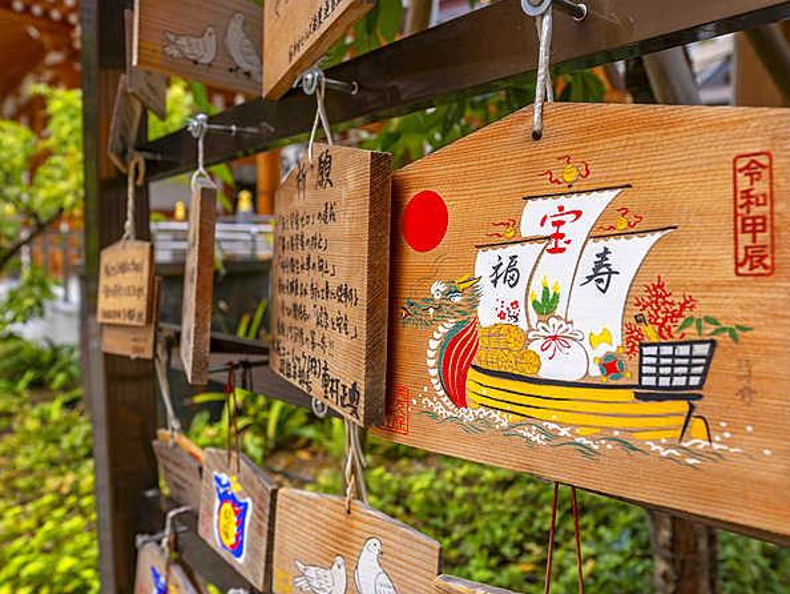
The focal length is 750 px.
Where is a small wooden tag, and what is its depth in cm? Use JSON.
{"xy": [333, 280], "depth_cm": 27.6}
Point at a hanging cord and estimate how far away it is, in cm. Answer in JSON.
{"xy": [543, 55], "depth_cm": 21.8}
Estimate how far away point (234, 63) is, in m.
0.410
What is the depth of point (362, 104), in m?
0.309
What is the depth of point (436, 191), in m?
0.246
